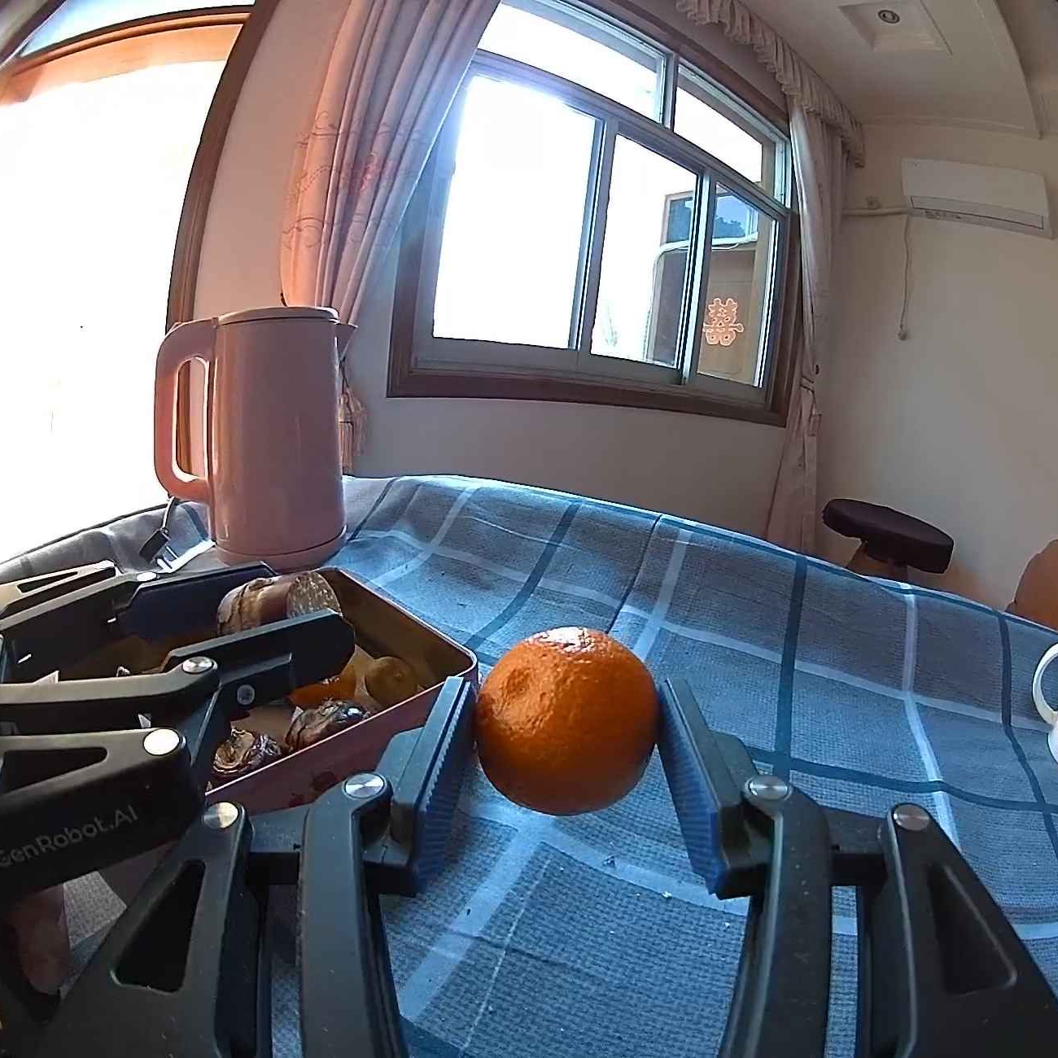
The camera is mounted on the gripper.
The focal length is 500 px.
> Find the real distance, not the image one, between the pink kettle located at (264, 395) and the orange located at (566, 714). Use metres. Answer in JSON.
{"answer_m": 0.394}
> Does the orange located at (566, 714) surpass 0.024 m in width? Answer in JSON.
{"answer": true}
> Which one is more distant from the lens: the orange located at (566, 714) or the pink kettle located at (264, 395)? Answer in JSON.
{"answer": "pink kettle"}
